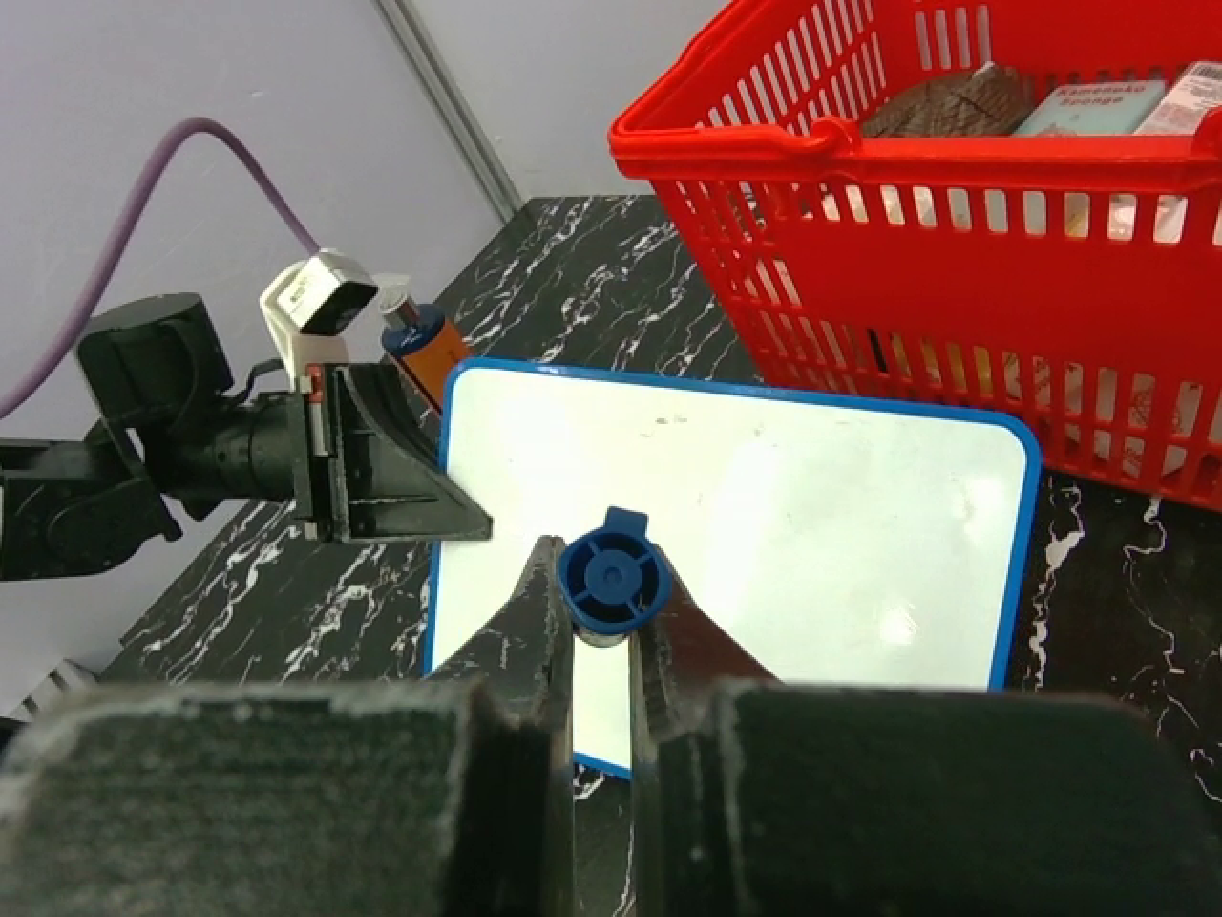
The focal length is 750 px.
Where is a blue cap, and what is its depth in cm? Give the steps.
Pixel: (613, 572)
Opposite edges: (564, 593), (659, 553)
Size in the image = √((659 - 564)² + (593 - 553)²) = 103 px
Real size ≈ 1.4 cm
Distance = focal length × real size / size in the image = 750 × 1.4 / 103 = 10.2 cm
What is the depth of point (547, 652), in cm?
9.0
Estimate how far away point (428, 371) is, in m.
0.598
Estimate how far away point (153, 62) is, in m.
0.678
